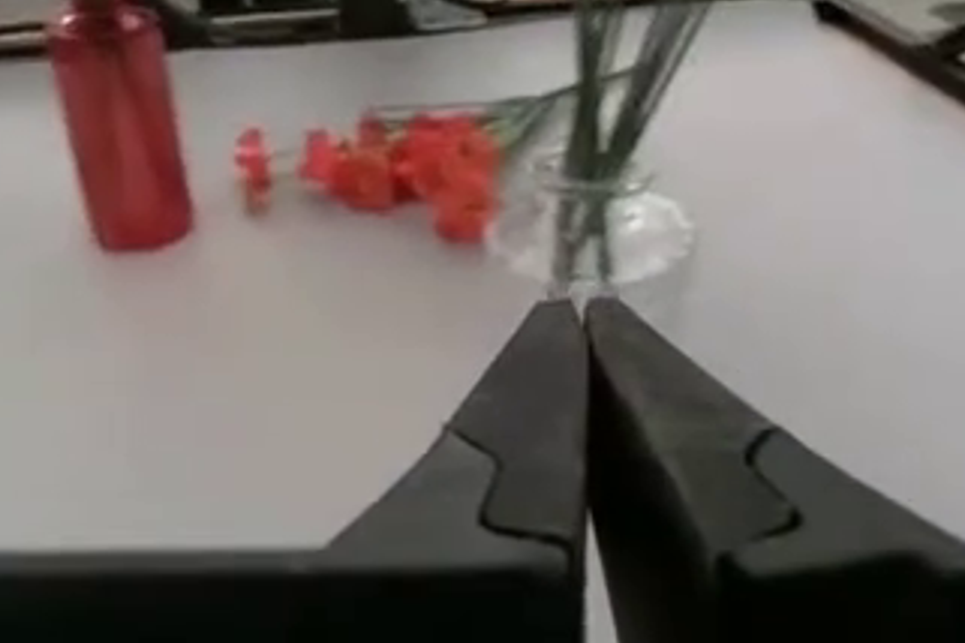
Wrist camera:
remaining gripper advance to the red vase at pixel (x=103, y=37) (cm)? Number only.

36.6

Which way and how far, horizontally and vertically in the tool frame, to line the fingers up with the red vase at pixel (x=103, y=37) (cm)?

left by 19.2 and down by 4.3

